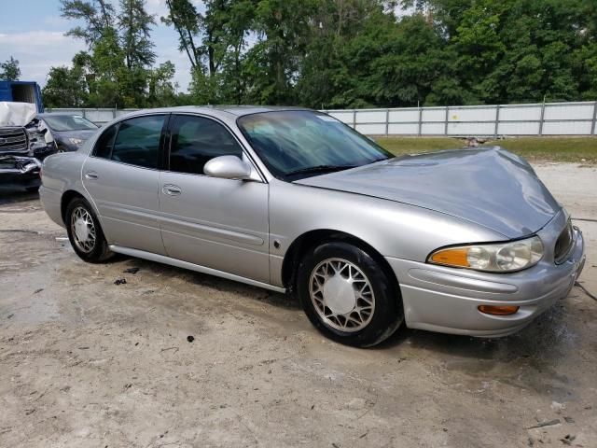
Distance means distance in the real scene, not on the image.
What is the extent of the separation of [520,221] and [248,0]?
49.6m

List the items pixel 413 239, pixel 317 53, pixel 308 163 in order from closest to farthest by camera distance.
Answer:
pixel 413 239 → pixel 308 163 → pixel 317 53

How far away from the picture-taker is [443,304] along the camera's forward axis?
9.07 feet

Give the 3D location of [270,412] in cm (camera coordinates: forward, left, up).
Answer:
(259, 14, -97)

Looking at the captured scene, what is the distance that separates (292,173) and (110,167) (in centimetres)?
197

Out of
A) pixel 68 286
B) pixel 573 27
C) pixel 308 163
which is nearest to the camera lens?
pixel 308 163

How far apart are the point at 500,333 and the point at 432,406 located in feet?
1.85

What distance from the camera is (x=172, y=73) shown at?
48.1 metres

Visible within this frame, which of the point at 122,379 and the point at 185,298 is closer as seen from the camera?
the point at 122,379

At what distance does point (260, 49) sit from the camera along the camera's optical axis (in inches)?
1853

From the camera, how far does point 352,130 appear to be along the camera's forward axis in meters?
4.55

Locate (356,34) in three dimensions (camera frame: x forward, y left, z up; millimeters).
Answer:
(51031, -5935, 19326)

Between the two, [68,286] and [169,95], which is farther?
[169,95]

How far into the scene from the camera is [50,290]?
444 centimetres

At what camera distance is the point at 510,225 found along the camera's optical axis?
2768 mm

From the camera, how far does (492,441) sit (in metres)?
2.31

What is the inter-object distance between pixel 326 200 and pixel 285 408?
125 cm

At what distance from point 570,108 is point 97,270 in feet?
84.8

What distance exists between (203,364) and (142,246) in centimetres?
170

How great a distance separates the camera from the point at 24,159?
927 cm

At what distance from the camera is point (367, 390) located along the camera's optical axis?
2.76 metres

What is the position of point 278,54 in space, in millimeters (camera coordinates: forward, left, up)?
(48094, 1924, 16244)
